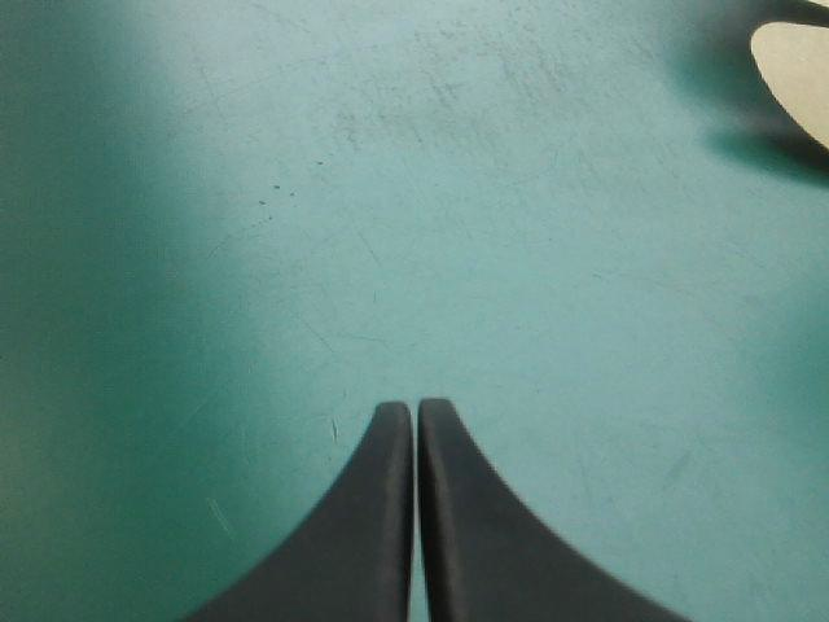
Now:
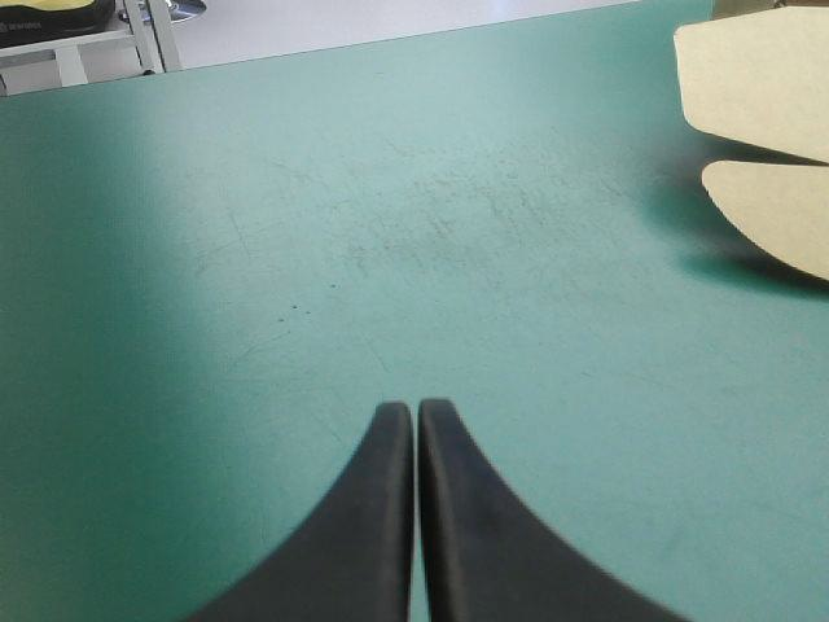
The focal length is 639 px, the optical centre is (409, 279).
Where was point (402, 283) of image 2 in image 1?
[398, 161]
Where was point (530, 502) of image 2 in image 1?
[530, 419]
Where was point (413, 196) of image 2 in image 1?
[413, 51]
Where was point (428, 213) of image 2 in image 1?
[429, 74]
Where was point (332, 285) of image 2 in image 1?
[319, 162]
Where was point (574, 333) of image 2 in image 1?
[588, 228]
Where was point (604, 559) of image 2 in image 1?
[604, 482]
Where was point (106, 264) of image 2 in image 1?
[60, 127]
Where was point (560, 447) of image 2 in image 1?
[565, 360]
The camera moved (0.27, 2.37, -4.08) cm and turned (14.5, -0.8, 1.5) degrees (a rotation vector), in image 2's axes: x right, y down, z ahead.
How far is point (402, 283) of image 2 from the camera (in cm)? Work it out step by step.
Match in image 1: (398, 161)
Lens distortion: small
Without the rotation = (398, 161) rotated by (-14.5, 0.8, -1.5) degrees = (406, 324)
Disparity in y = 324 - 283 = 41 px
Pixels from centre = 324 - 279 = 45 px
Depth = (focal length · move down - pixels from centre · move ahead) / disparity = (639 · 2.37 - 45 · (-4.08)) / 41 = (1514.43 - (-183.6)) / 41 = 1698.03 / 41 = 41.4 cm
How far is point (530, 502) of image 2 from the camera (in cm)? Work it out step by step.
Match in image 1: (530, 419)
Lens distortion: small
Without the rotation = (530, 419) rotated by (-14.5, 0.8, -1.5) degrees = (557, 599)
Disparity in y = 599 - 502 = 97 px
Pixels from centre = 599 - 279 = 320 px
Depth = (focal length · move down - pixels from centre · move ahead) / disparity = (639 · 2.37 - 320 · (-4.08)) / 97 = (1514.43 - (-1305.6)) / 97 = 2820.03 / 97 = 29.1 cm
